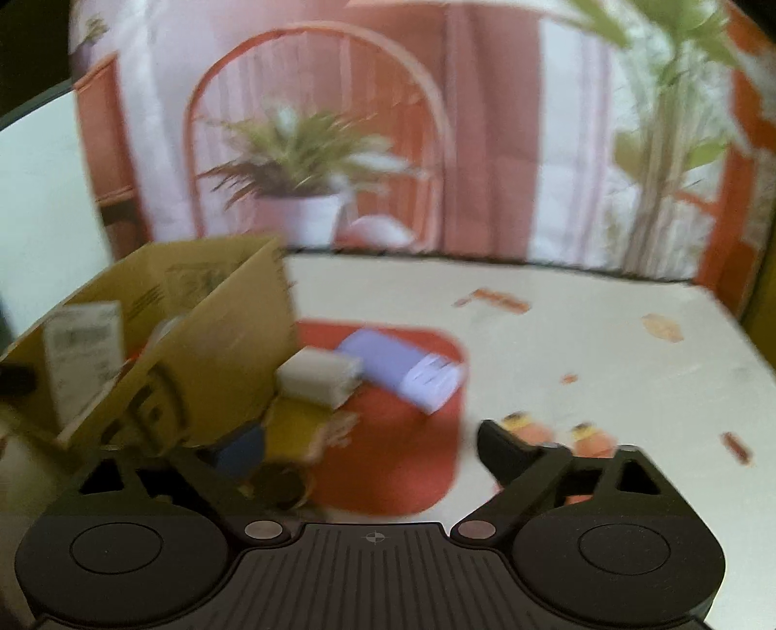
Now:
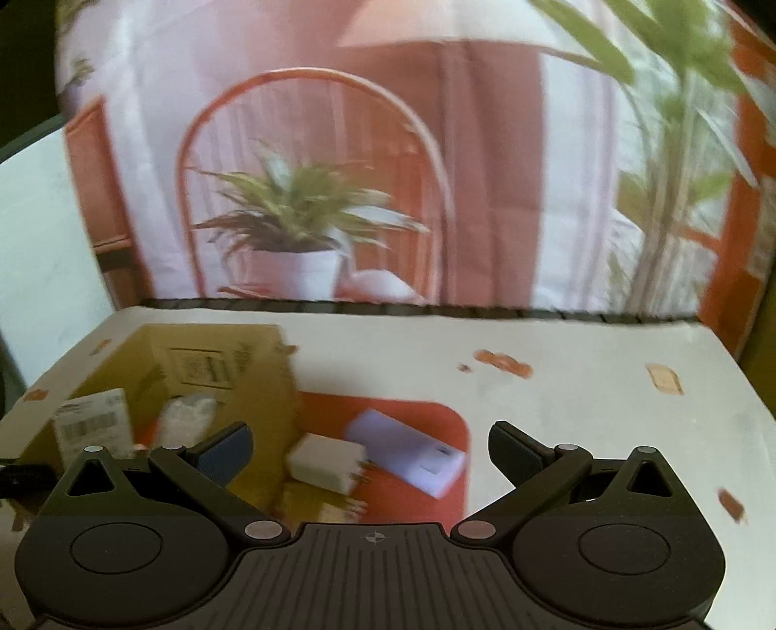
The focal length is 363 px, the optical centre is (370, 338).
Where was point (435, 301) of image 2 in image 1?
[434, 246]
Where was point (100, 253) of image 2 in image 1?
[103, 206]
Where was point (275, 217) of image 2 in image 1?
[279, 164]
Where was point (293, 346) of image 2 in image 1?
[292, 281]
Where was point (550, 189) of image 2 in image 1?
[547, 143]
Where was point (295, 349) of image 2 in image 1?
[294, 283]
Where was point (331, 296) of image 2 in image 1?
[331, 240]
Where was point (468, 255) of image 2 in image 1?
[467, 204]
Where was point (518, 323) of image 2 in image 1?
[515, 270]
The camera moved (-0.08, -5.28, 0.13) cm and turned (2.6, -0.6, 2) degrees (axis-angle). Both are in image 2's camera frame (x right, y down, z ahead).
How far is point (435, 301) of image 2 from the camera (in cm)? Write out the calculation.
Match in image 1: (434, 246)
Lens distortion: small
With the camera's turn undone = (434, 246) rotated by (-2.6, 0.6, -2) degrees = (434, 261)
Parallax in y = 261 − 301 = -40 px
Pixels from centre = 261 − 338 = -77 px
Depth = (focal length × move down − pixels from centre × move ahead) / parallax = (363 × (-5.28) − (-77) × 0.13) / (-40) = (-1916.64 − (-10.01)) / (-40) = -1906.63 / (-40) = 47.7 cm
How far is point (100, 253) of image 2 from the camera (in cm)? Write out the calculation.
Match in image 1: (103, 206)
Lens distortion: too large to triangulate
Depth by eye ≈ 59.5 cm
